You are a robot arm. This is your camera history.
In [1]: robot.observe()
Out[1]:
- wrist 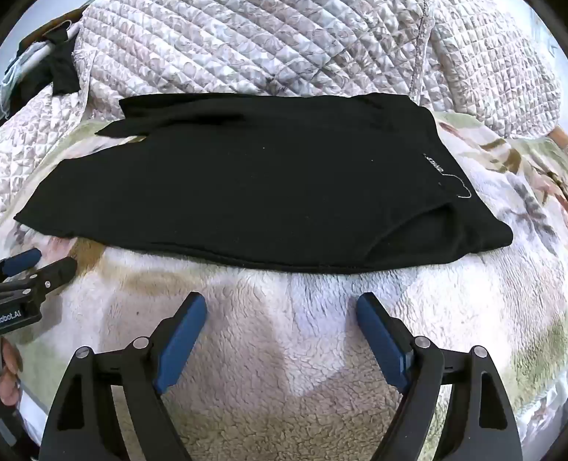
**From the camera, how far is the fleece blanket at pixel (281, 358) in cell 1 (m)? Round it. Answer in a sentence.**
The picture puts the fleece blanket at pixel (281, 358) in cell 1 at a depth of 0.10 meters.

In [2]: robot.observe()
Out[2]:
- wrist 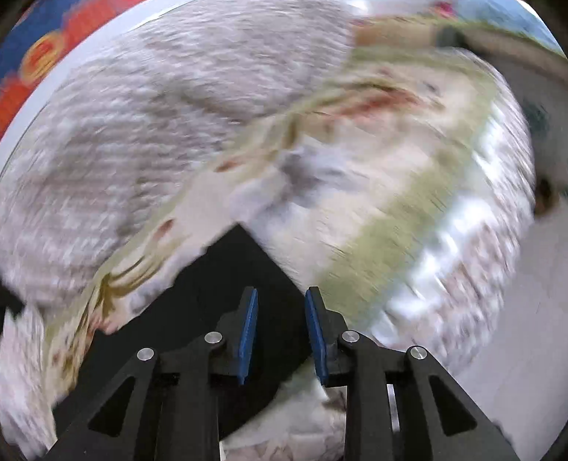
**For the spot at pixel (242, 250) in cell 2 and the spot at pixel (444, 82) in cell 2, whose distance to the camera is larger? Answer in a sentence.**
Measured from the camera, the farther of the spot at pixel (242, 250) in cell 2 and the spot at pixel (444, 82) in cell 2 is the spot at pixel (444, 82) in cell 2.

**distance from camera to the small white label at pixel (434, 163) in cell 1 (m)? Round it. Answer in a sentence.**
The distance between the lens and the small white label at pixel (434, 163) in cell 1 is 0.20 meters.

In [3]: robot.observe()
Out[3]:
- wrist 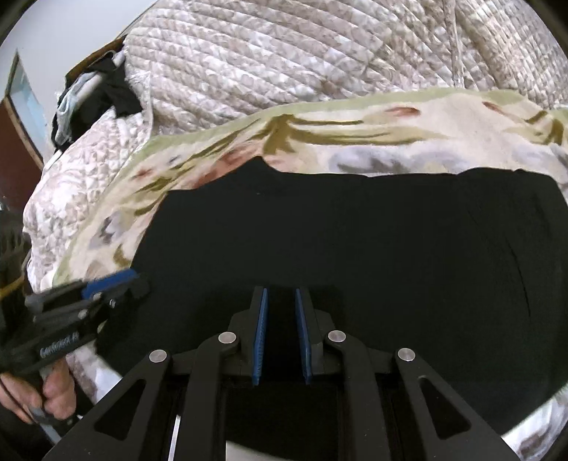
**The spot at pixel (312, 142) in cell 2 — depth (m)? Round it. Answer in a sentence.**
The spot at pixel (312, 142) in cell 2 is at a depth of 0.36 meters.

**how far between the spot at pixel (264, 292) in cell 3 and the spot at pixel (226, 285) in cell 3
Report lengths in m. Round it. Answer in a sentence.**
Between the spot at pixel (264, 292) in cell 3 and the spot at pixel (226, 285) in cell 3, the distance is 0.05 meters.

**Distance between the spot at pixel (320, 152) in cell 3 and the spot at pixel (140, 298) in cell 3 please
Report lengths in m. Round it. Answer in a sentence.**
The spot at pixel (140, 298) in cell 3 lies at a distance from the spot at pixel (320, 152) in cell 3 of about 0.24 meters.

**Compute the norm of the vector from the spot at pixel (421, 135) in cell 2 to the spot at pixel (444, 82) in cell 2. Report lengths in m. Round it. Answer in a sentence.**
Going straight from the spot at pixel (421, 135) in cell 2 to the spot at pixel (444, 82) in cell 2 covers 0.28 meters.

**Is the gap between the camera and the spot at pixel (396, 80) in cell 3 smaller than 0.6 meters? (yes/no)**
yes

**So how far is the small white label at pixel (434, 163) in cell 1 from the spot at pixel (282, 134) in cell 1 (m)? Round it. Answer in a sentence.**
The small white label at pixel (434, 163) in cell 1 and the spot at pixel (282, 134) in cell 1 sit about 0.17 meters from each other.

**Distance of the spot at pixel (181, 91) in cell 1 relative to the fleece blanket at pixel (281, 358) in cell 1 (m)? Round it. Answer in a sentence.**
The fleece blanket at pixel (281, 358) in cell 1 and the spot at pixel (181, 91) in cell 1 sit about 0.49 meters from each other.

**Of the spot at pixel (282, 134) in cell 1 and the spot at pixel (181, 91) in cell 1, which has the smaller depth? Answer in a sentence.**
Comparing the spot at pixel (282, 134) in cell 1 with the spot at pixel (181, 91) in cell 1, the nearer to the camera is the spot at pixel (282, 134) in cell 1.

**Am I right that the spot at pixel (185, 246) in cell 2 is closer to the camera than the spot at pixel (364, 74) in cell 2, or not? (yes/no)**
yes

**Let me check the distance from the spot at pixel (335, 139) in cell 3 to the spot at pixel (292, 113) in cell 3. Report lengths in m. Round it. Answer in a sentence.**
The segment joining the spot at pixel (335, 139) in cell 3 and the spot at pixel (292, 113) in cell 3 has a length of 0.14 meters.

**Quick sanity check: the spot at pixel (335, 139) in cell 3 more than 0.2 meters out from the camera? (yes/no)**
yes

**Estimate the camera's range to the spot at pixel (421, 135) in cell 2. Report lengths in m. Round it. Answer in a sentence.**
Relative to the camera, the spot at pixel (421, 135) in cell 2 sits at a depth of 0.26 meters.

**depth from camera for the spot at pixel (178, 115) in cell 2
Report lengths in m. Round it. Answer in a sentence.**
The depth of the spot at pixel (178, 115) in cell 2 is 0.45 meters.

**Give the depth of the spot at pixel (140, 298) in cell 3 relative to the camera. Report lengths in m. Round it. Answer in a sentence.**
Relative to the camera, the spot at pixel (140, 298) in cell 3 sits at a depth of 0.16 meters.

